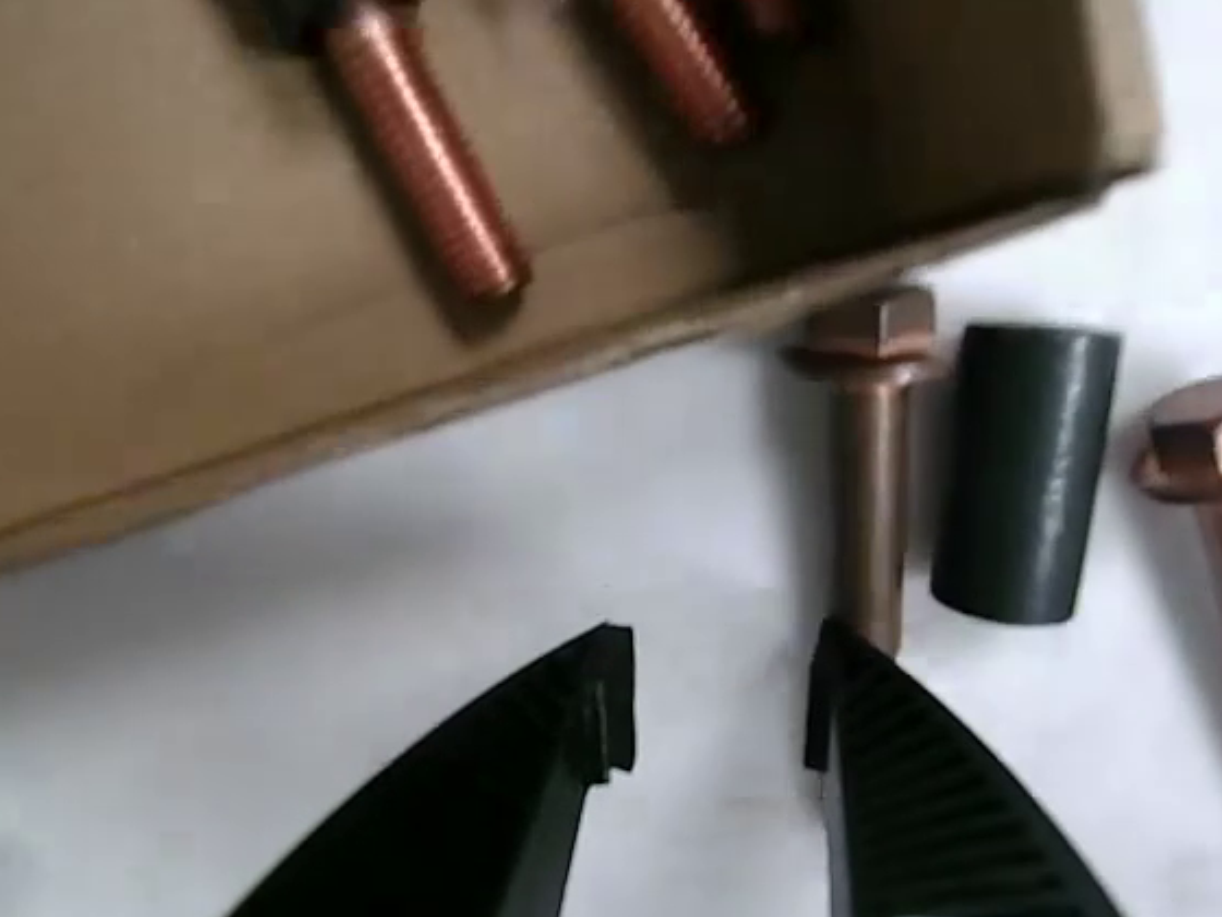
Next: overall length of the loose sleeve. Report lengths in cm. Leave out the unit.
3.5
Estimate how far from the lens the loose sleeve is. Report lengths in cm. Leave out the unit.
11.4
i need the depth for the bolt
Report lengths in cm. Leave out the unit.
12.1
